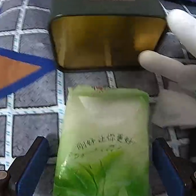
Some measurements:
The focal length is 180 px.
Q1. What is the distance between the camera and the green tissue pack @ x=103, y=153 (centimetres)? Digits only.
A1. 9.3

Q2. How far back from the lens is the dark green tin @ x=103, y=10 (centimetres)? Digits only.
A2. 9.3

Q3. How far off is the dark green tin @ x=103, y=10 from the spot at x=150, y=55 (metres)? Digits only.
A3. 0.051

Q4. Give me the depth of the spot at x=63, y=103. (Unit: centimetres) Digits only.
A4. 13.2

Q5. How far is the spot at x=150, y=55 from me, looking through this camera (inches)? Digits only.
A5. 4.9

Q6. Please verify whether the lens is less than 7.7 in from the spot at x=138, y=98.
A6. yep

